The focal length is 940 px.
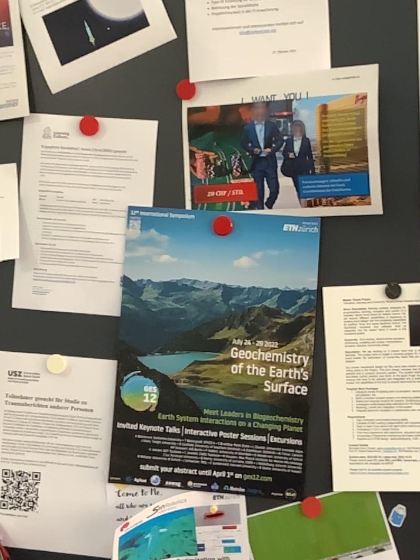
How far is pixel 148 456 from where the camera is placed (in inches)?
55.8

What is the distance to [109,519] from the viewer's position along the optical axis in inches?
56.5

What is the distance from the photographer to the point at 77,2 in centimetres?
142

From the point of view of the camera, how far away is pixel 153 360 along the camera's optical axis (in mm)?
1414

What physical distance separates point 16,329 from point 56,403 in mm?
130

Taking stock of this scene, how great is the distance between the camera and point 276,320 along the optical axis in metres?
1.37

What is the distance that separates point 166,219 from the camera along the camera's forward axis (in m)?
1.40

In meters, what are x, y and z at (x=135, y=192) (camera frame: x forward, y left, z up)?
(1.42, 0.11, 0.13)

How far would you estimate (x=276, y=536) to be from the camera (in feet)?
4.52

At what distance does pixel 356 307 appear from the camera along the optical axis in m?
1.35

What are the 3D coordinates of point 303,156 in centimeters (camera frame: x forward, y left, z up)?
(133, -13, 17)

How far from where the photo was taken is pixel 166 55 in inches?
54.9

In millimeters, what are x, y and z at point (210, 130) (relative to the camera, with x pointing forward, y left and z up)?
(1379, -1, 219)
